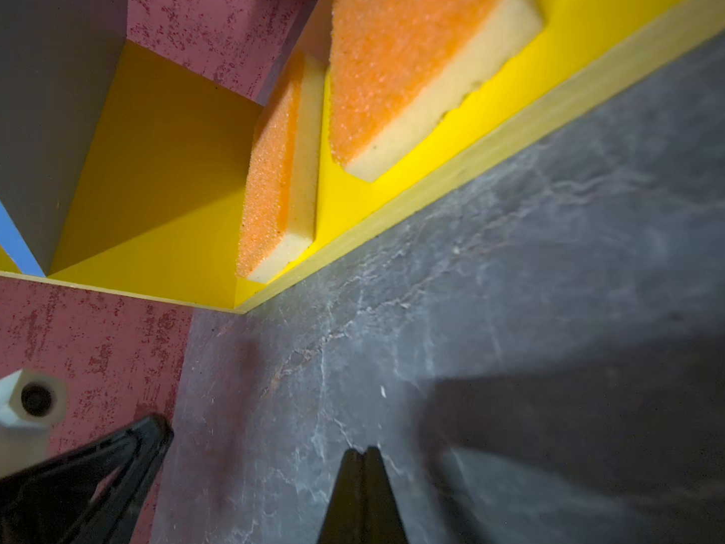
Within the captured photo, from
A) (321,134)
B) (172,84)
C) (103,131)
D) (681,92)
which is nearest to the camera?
(681,92)

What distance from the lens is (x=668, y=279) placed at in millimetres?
64

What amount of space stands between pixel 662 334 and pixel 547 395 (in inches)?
0.97

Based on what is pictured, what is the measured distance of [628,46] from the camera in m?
0.068

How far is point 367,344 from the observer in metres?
0.137

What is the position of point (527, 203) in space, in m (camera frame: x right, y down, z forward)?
(0.044, -0.017, 0.091)

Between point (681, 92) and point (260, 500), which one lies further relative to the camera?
point (260, 500)

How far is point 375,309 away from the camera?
0.137m

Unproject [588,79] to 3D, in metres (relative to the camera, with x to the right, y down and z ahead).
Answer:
(0.049, -0.039, 0.075)

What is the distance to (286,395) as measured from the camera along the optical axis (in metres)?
0.189

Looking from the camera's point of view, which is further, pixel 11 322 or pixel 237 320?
pixel 11 322

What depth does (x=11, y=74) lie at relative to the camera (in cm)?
11.6

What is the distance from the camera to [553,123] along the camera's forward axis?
0.087 metres

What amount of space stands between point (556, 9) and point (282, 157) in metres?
0.129

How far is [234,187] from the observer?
0.302 m

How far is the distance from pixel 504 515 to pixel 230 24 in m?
0.500

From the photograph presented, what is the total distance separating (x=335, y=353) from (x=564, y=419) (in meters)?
0.099

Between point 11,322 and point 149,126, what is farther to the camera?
point 11,322

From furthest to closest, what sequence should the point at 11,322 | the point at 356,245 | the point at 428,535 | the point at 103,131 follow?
the point at 11,322, the point at 103,131, the point at 356,245, the point at 428,535

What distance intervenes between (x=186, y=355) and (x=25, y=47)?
45.4 cm

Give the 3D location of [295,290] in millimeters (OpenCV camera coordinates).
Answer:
(-42, 11, 209)

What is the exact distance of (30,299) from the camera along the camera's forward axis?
482 millimetres
